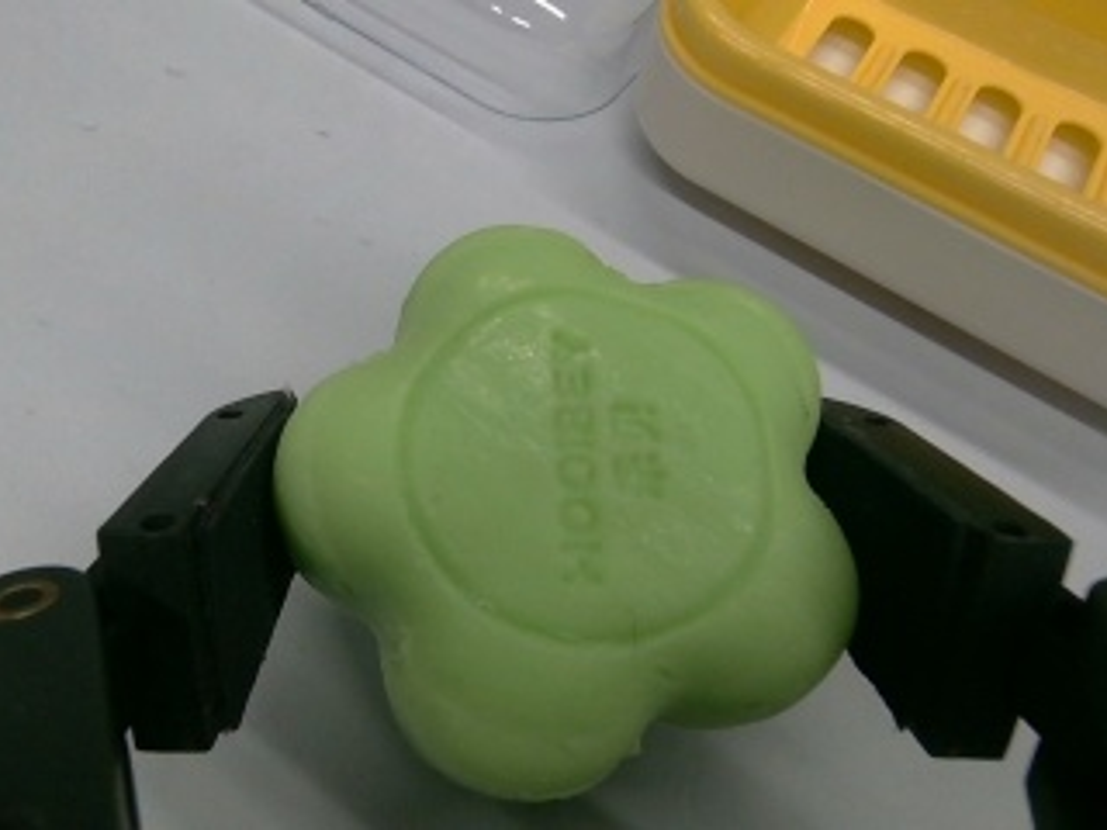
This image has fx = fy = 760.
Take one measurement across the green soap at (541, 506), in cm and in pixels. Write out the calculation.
Physical size ≈ 5.7 cm
Edges: (327, 594), (817, 395)
Size in the image = sqrt((817 - 327)^2 + (594 - 395)^2) = 529 px
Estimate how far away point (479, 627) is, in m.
0.067
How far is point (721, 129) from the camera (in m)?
0.133
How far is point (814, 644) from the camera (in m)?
0.070
